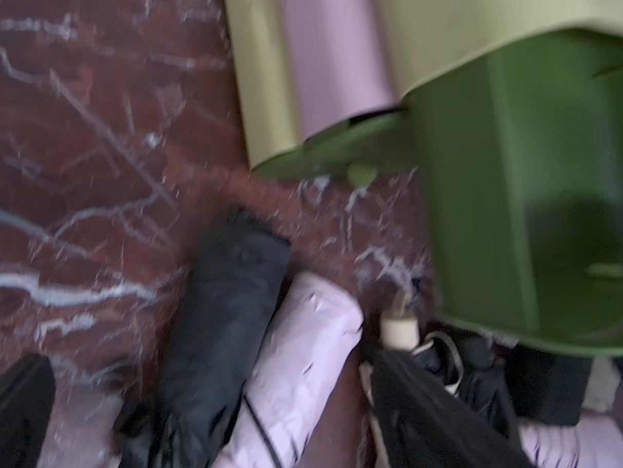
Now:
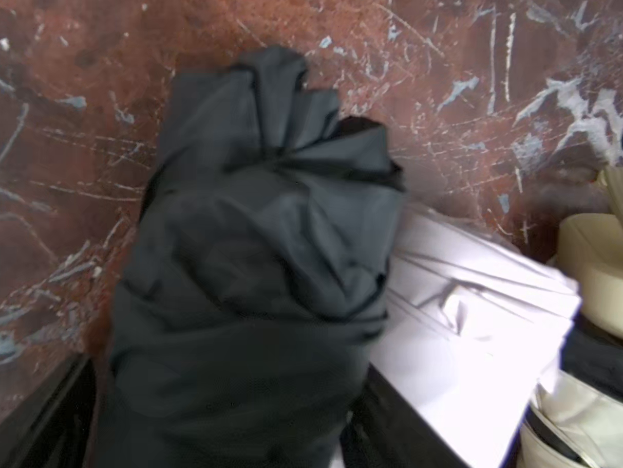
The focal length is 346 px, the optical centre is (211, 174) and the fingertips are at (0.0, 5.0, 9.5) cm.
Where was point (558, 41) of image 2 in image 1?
[371, 231]
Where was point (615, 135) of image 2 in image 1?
[407, 278]
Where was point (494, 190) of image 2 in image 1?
[349, 289]
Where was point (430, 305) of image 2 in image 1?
[307, 299]
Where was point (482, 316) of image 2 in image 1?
[323, 303]
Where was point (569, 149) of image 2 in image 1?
[383, 280]
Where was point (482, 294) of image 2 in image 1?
[323, 295]
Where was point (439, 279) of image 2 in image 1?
[311, 290]
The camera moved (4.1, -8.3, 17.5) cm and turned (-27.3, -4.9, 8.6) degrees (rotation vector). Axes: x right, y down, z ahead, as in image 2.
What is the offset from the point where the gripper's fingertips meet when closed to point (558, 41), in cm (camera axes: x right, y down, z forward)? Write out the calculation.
In image 1: (371, 231)
Lens distortion: small
With the camera's turn undone = (371, 231) rotated by (27.3, 4.9, -8.6) degrees = (413, 31)
Disparity in x = 413 - 558 = -145 px
Pixels from centre = 413 - 211 = 202 px
Depth = (focal length * move right - pixels from centre * move ahead) / disparity = (346 * 4.1 - 202 * 17.5) / (-145) = (1418.6 - 3535) / (-145) = -2116.4 / (-145) = 14.6 cm
Right of the camera ~ 14.7 cm
Down from the camera ~ -5.3 cm
Offset = (right, down, depth) - fingertips = (14.7, -5.3, 14.6) - (0.0, 5.0, 9.5) = (14.7, -10.3, 5.1) cm
Between the fingers? no
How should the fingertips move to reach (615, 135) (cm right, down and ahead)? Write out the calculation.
In image 1: (407, 278)
Lens distortion: small
With the camera's turn undone = (407, 278) rotated by (27.3, 4.9, -8.6) degrees = (448, 77)
Disparity in x = 448 - 615 = -167 px
Pixels from centre = 448 - 211 = 237 px
Depth = (focal length * move right - pixels from centre * move ahead) / disparity = (346 * 4.1 - 237 * 17.5) / (-167) = (1418.6 - 4147.5) / (-167) = -2728.9 / (-167) = 16.3 cm
Right of the camera ~ 19.1 cm
Down from the camera ~ -1.7 cm
Offset = (right, down, depth) - fingertips = (19.1, -1.7, 16.3) - (0.0, 5.0, 9.5) = (19.1, -6.7, 6.8) cm
Between the fingers? no
